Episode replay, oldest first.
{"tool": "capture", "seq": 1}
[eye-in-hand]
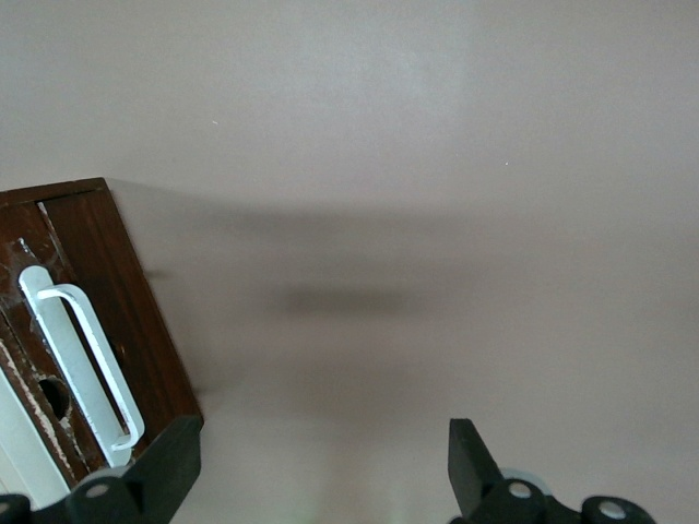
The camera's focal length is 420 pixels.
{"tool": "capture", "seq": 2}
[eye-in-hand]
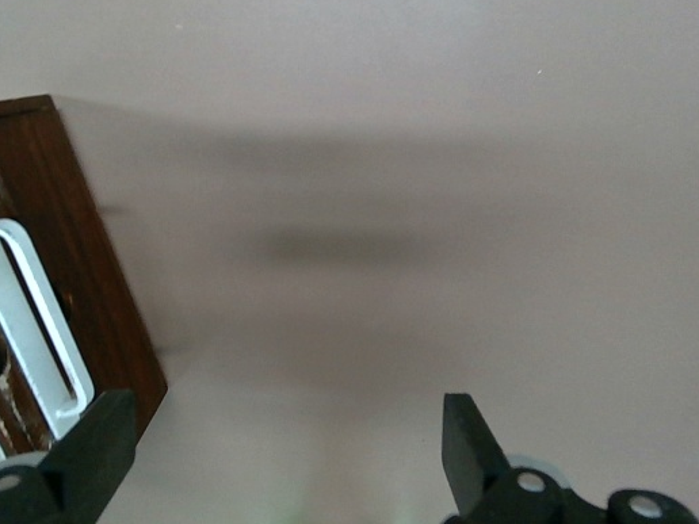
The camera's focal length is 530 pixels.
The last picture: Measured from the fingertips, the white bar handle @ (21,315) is 32.5cm away.
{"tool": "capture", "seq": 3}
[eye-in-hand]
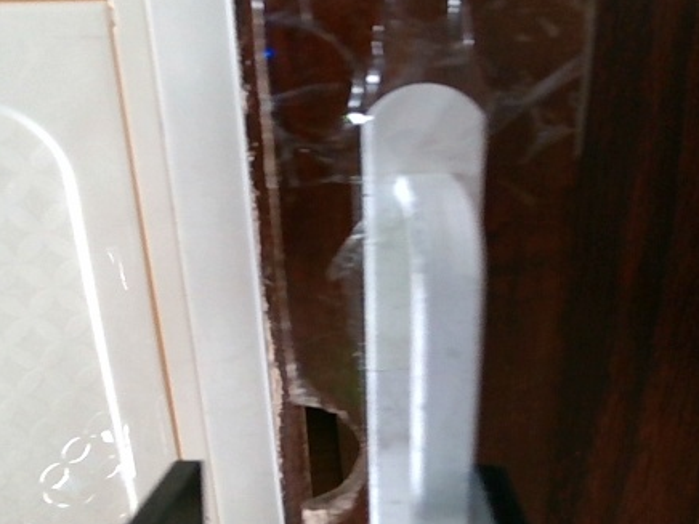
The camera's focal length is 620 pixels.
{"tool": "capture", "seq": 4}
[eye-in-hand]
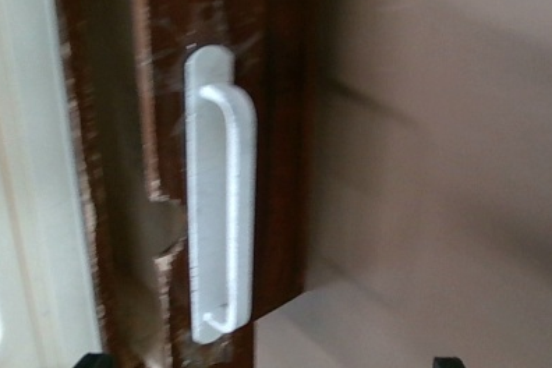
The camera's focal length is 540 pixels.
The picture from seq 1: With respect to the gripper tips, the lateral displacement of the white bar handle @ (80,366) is 23.4cm to the left.
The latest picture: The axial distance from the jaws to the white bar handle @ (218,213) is 19.0cm.
